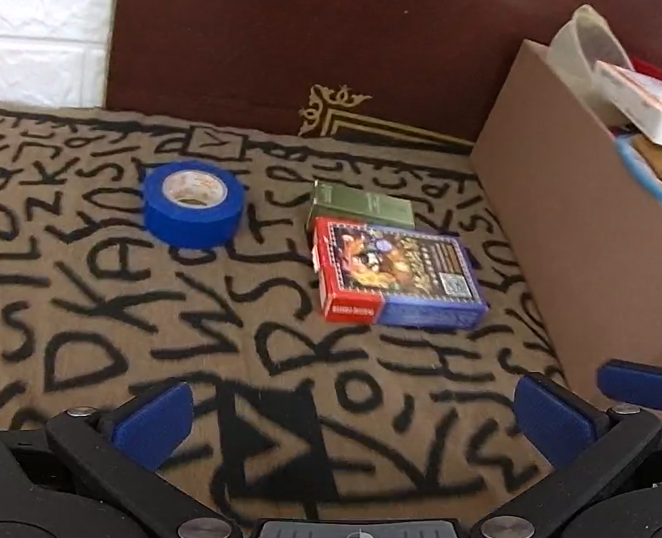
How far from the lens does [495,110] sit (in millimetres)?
392

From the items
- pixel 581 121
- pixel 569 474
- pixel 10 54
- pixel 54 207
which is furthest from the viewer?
pixel 10 54

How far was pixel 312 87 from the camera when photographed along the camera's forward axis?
1.249 ft

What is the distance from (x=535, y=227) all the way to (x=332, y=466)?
8.46 inches

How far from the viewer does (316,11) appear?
33.9 cm

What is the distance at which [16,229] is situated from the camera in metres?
0.242

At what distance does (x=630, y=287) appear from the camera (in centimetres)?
23.3

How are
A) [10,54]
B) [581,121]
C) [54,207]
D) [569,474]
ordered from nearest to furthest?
[569,474], [54,207], [581,121], [10,54]

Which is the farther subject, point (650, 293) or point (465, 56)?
point (465, 56)

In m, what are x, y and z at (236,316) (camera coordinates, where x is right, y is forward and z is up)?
(-0.045, 0.245, -0.023)

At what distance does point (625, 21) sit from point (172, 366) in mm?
432

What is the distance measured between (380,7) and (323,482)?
1.034 ft

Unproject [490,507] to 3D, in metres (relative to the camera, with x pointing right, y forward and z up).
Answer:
(0.069, 0.201, -0.106)

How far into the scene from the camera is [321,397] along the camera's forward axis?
22.5 cm

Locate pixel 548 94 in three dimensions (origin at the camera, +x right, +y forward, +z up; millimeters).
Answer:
(149, 317, 120)

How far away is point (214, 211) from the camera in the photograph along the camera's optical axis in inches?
10.53

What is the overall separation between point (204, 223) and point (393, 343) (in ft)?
0.377

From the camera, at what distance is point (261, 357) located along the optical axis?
0.761ft

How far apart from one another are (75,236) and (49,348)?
0.073 metres

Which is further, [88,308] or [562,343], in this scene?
[562,343]

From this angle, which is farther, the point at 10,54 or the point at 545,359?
the point at 10,54

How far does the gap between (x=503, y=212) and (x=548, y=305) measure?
93 millimetres

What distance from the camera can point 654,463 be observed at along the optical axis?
0.073 meters
